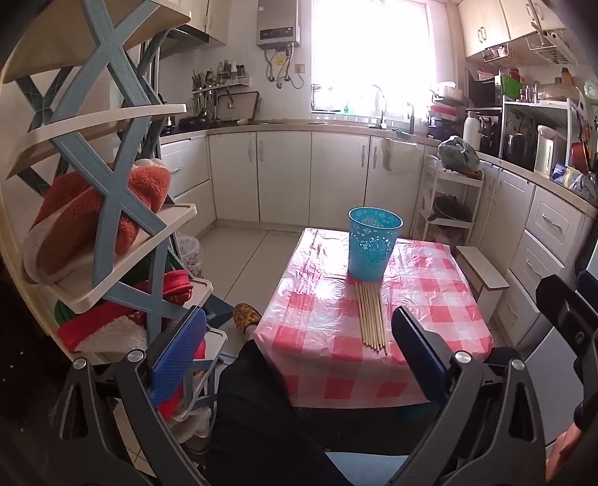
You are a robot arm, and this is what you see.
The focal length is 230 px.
From the camera's viewpoint, the closer of point (147, 305) and point (295, 166) is point (147, 305).
Point (279, 203) lies at roughly 5.2ft from the camera.
Measured point to point, point (279, 203) and point (229, 240) are 1.4ft apart.
The 3D distance between point (147, 305) and point (406, 103) comes to 6.4ft.
Measured from the camera, the farther of point (170, 267) and point (229, 240) is point (229, 240).
Weighing point (449, 236) against point (406, 103) for camera distance, the nearer is point (449, 236).
